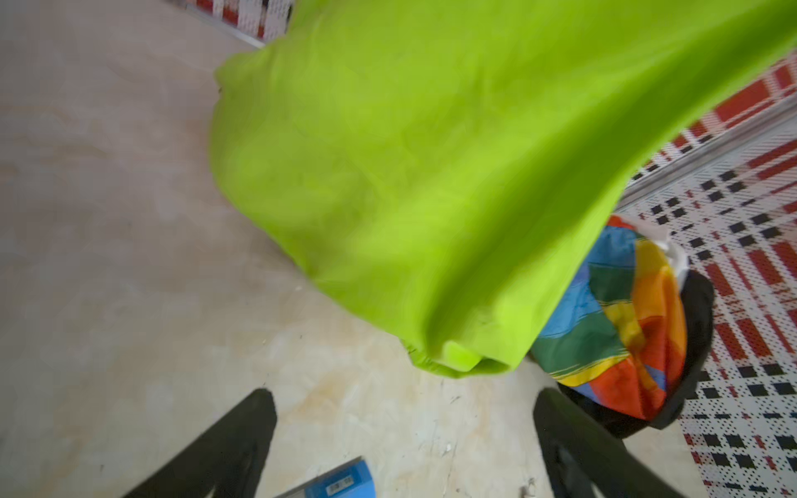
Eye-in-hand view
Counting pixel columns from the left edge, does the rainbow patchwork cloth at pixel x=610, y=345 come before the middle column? no
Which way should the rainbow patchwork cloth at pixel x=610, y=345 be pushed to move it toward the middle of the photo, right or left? left
